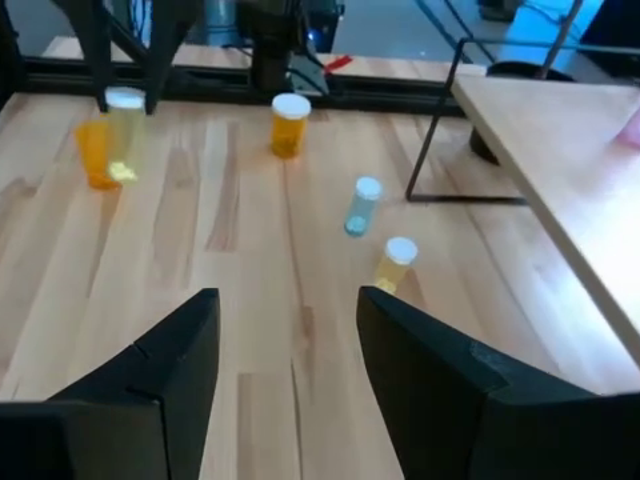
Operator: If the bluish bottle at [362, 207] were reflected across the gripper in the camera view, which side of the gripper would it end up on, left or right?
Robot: left
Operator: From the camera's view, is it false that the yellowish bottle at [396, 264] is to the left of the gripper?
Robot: yes
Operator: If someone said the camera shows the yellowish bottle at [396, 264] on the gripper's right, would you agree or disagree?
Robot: agree
